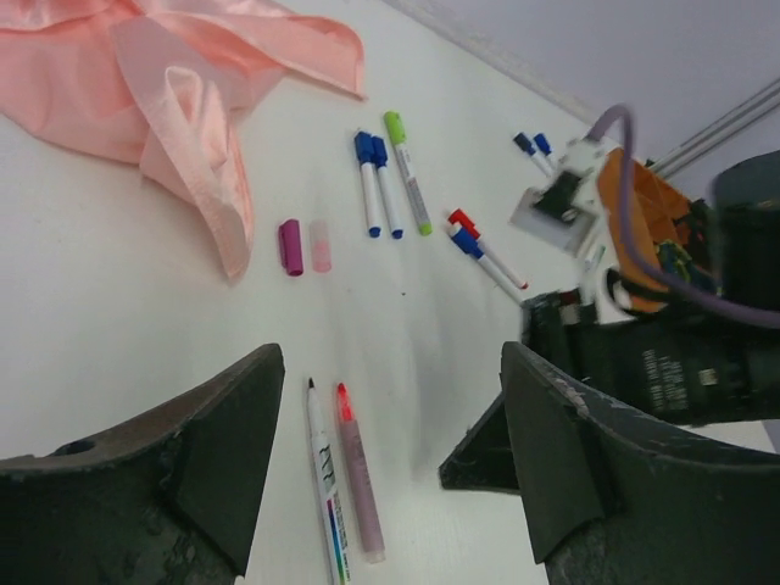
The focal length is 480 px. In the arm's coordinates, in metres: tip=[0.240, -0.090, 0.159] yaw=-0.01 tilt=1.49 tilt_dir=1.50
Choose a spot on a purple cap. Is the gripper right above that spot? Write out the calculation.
Purple cap: pixel (290, 252)
Where the gripper would land: (235, 460)
Error right in the image ~ 0.010 m
Error up in the image ~ 0.138 m
Image right, in the arm's axes = (cos(yaw), sin(yaw)) = (cos(-0.01), sin(-0.01)) = (1.000, -0.010)
Image up, in the arm's axes = (-sin(yaw), cos(yaw)) = (0.010, 1.000)
Move = error right * image right + error up * image up = 0.010 * (1.000, -0.010) + 0.138 * (0.010, 1.000) = (0.011, 0.138) m
Goal = tip + move = (0.240, -0.090) + (0.011, 0.138) = (0.251, 0.048) m
Distance to move = sqrt(0.011**2 + 0.138**2) = 0.138 m
Lined up (within 0.02 m)? 0.138 >= 0.02, so no
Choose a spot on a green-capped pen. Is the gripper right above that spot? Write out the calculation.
Green-capped pen: pixel (394, 122)
Where the gripper would land: (235, 460)
Error right in the image ~ 0.091 m
Error up in the image ~ 0.332 m
Image right, in the arm's axes = (cos(yaw), sin(yaw)) = (cos(-0.01), sin(-0.01)) = (1.000, -0.010)
Image up, in the arm's axes = (-sin(yaw), cos(yaw)) = (0.010, 1.000)
Move = error right * image right + error up * image up = 0.091 * (1.000, -0.010) + 0.332 * (0.010, 1.000) = (0.094, 0.331) m
Goal = tip + move = (0.240, -0.090) + (0.094, 0.331) = (0.334, 0.241) m
Distance to move = sqrt(0.094**2 + 0.331**2) = 0.344 m
Lined up (within 0.02 m)? 0.344 >= 0.02, so no
